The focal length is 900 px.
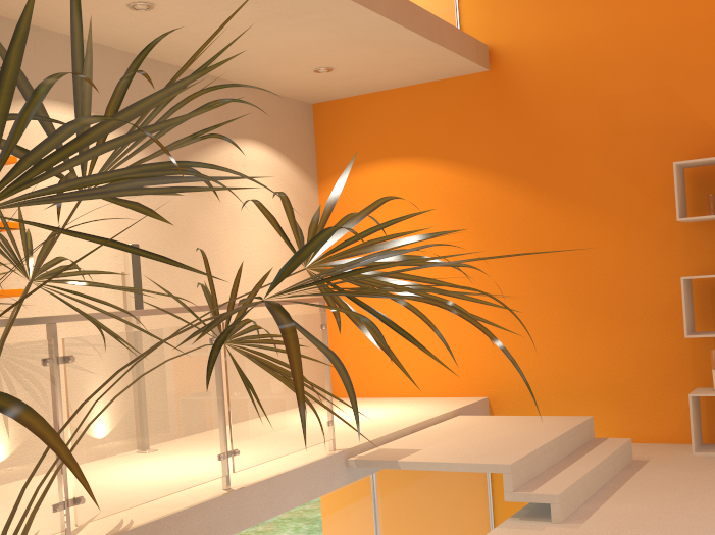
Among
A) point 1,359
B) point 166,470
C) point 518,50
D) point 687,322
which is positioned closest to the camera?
point 1,359

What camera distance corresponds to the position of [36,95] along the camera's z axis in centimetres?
147

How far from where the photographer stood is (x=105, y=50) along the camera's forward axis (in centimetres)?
587

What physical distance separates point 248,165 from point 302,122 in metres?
0.94

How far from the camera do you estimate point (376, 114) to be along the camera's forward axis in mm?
7706

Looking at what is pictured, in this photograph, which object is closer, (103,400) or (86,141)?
(86,141)

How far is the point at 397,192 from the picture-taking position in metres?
7.62

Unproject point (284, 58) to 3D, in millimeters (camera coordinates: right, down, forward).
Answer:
(-518, -1477, 6461)

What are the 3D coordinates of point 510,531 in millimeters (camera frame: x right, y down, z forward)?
(774, 1336, 4520)

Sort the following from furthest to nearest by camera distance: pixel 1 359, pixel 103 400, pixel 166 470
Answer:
pixel 166 470, pixel 103 400, pixel 1 359

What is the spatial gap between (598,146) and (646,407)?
1.98 m

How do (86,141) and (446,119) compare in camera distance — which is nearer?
(86,141)

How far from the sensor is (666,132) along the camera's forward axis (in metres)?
6.54

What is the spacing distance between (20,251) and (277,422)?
5.87ft

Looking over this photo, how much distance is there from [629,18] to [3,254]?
5131mm

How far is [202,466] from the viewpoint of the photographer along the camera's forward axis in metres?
4.18

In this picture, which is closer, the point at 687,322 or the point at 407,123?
the point at 687,322

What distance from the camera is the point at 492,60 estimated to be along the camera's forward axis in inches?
283

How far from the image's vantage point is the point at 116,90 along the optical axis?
2.02 metres

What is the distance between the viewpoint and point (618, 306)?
6.72 m

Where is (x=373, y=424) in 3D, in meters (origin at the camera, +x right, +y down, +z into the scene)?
(0.11, 1.08, 6.18)

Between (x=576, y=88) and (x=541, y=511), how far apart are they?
3.41 m

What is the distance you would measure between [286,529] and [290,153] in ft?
12.3
